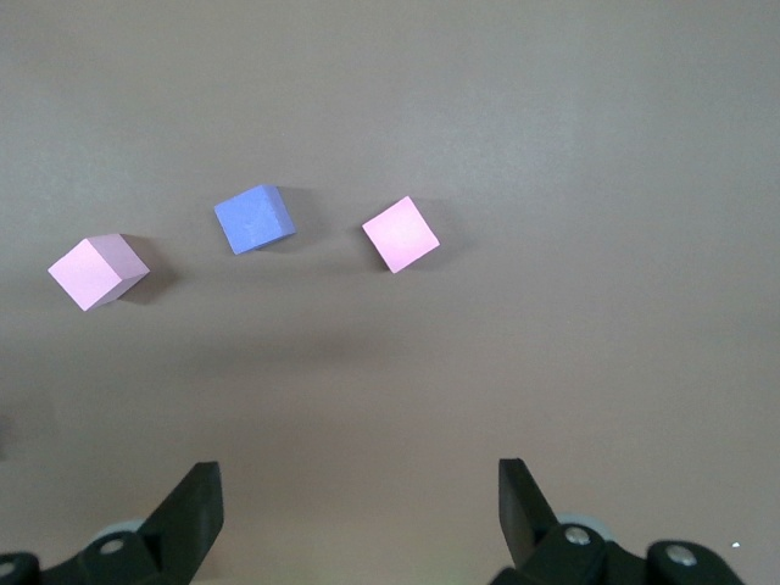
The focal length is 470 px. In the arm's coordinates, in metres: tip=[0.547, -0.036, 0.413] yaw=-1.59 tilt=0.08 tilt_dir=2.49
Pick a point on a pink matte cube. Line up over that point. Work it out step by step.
Pink matte cube: pixel (399, 232)
Where the gripper would land: (396, 282)
Gap right in the picture ≈ 0.006 m
Gap up in the picture ≈ 0.063 m
Picture right, in the arm's axes = (cos(yaw), sin(yaw)) = (cos(-1.59), sin(-1.59)) = (-0.019, -1.000)
Picture up, in the arm's axes = (-sin(yaw), cos(yaw)) = (1.000, -0.019)
Move = gap right × picture right + gap up × picture up = 0.006 × (-0.019, -1.000) + 0.063 × (1.000, -0.019) = (0.063, -0.007) m
Goal = tip + move = (0.547, -0.036) + (0.063, -0.007) = (0.610, -0.043) m
Length of the move = √(0.063² + (-0.007)²) = 0.063 m
Lined up before the move (within 0.02 m)? 0.063 ≥ 0.02, so no
